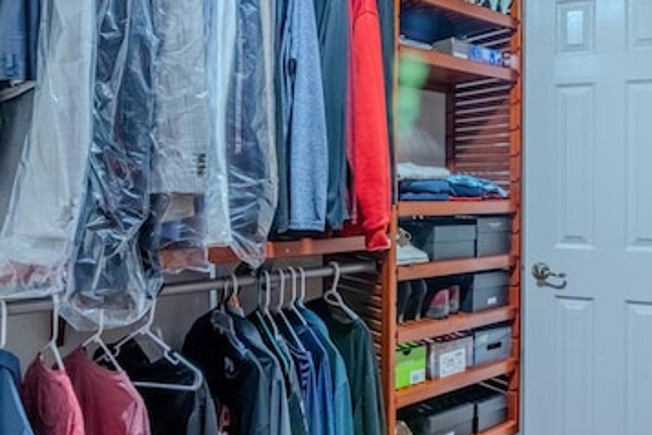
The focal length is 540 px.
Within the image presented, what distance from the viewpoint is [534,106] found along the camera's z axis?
2057 millimetres

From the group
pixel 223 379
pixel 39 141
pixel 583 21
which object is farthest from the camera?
pixel 583 21

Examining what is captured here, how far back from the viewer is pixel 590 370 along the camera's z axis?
1965 millimetres

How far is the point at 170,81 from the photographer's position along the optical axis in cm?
117

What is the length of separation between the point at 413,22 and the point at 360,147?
2.70ft

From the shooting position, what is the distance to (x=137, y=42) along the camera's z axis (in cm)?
114

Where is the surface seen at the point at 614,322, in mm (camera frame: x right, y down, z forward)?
(1092, 396, 1906)

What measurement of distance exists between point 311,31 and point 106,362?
3.14 ft

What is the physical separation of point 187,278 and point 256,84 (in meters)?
0.69

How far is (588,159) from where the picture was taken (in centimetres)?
194

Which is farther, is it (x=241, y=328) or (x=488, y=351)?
(x=488, y=351)

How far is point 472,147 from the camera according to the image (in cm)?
234

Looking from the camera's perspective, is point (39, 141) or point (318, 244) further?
point (318, 244)

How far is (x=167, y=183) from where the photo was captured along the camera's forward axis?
45.6 inches

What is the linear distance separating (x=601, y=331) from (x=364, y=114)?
1.27 metres

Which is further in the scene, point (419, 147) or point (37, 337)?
point (419, 147)

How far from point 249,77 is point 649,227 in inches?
59.6

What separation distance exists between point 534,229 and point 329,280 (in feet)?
2.78

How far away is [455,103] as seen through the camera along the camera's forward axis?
2400mm

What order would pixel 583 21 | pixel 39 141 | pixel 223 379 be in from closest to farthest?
pixel 39 141 < pixel 223 379 < pixel 583 21

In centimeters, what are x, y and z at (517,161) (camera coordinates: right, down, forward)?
(79, -23, 210)

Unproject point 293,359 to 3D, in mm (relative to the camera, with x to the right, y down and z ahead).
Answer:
(-77, 375, 1470)

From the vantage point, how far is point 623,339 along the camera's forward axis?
1.89 metres
